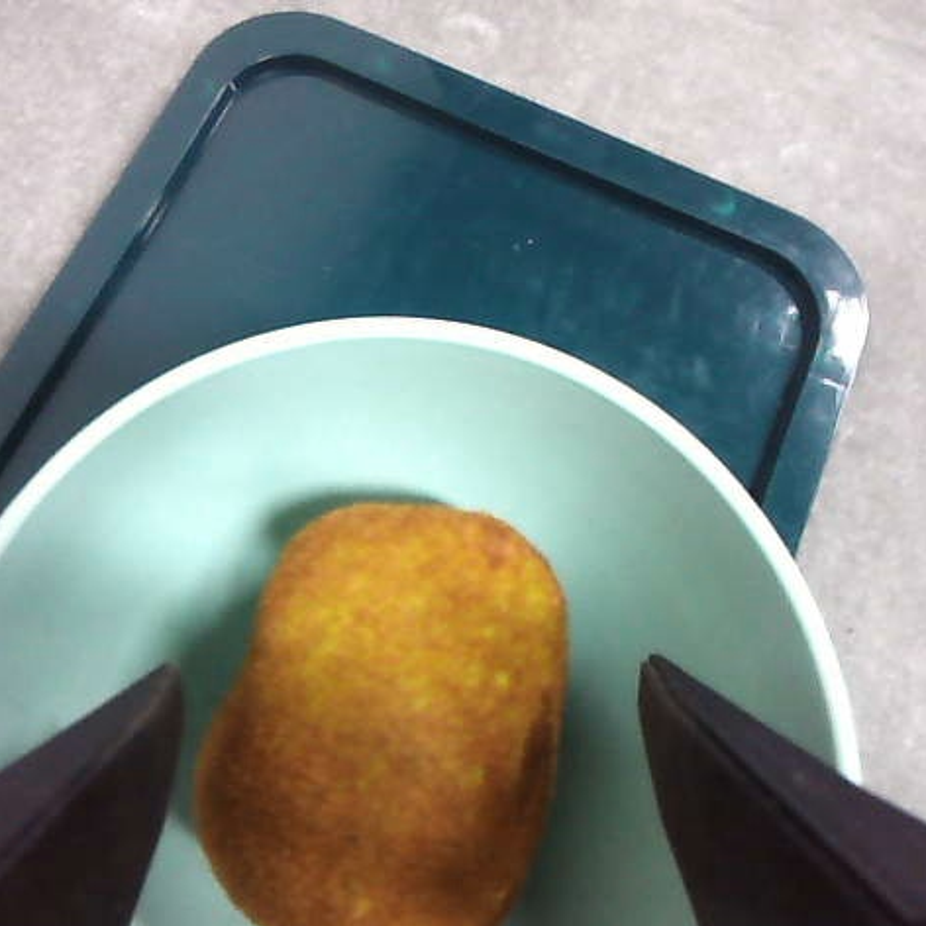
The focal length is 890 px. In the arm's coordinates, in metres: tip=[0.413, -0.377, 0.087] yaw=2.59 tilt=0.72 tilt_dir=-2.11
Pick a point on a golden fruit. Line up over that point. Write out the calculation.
Golden fruit: at (385, 717)
Going straight down, the gripper lands at: (422, 689)
Offset right in the picture ≈ -0.005 m
Offset up in the picture ≈ -0.003 m
Picture right, in the arm's axes = (cos(yaw), sin(yaw)) = (cos(2.59), sin(2.59)) = (-0.852, 0.524)
Picture up, in the arm's axes = (-sin(yaw), cos(yaw)) = (-0.524, -0.852)
Move = offset right × picture right + offset up × picture up = -0.005 × (-0.852, 0.524) + (-0.003) × (-0.524, -0.852) = (0.006, 0.000) m
Goal = tip + move = (0.413, -0.377) + (0.006, 0.000) = (0.419, -0.377) m
Length of the move = √(0.006² + 0.000²) = 0.006 m
Lined up to begin with (within 0.02 m)? 0.006 < 0.02, so yes
